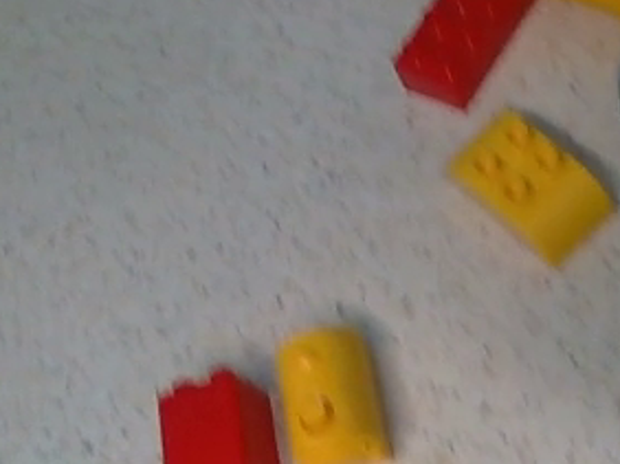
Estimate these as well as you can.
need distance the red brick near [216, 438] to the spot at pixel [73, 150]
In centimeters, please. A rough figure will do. Roughly 20 cm
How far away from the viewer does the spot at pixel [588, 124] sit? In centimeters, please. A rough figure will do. Roughly 33 cm
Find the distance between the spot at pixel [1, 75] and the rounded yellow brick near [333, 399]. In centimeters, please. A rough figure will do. Roughly 30 cm
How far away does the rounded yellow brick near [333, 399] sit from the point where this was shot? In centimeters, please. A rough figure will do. Roughly 29 cm
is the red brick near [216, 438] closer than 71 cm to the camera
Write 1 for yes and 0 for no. 1
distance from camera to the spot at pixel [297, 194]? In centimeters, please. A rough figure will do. Roughly 38 cm
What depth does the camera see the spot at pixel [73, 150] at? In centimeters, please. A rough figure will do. Roughly 44 cm
